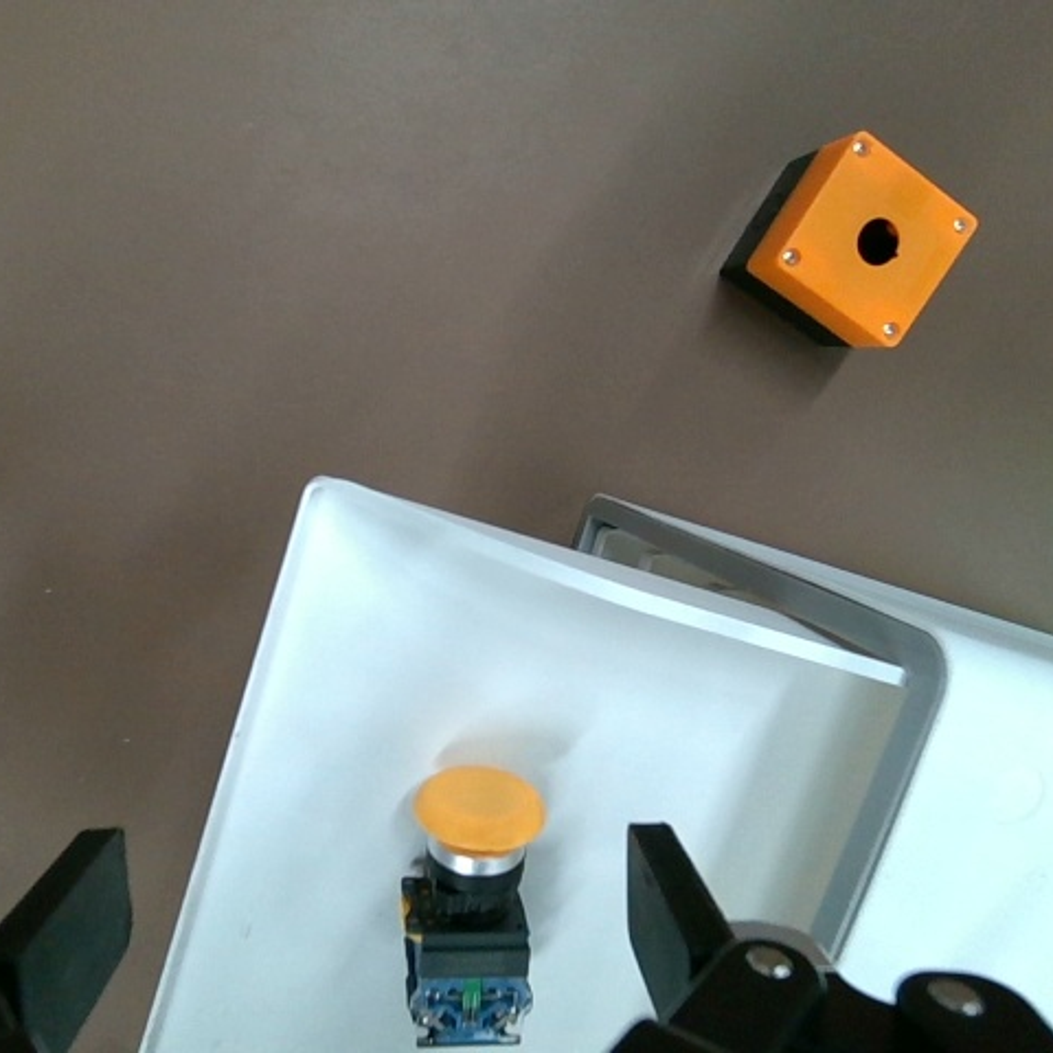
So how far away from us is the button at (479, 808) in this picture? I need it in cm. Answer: 25.0 centimetres
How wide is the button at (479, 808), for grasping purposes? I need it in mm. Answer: 39 millimetres
